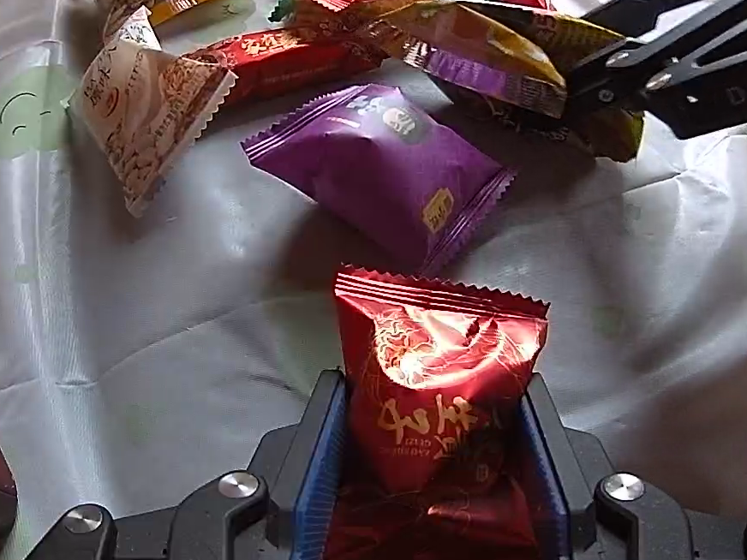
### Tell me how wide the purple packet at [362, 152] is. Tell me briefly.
My estimate is 3.8 cm.

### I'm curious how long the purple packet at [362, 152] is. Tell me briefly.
I'd guess 6.0 cm.

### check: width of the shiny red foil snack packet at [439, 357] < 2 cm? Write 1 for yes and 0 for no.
0

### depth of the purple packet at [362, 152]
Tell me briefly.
Close to 13.3 cm.

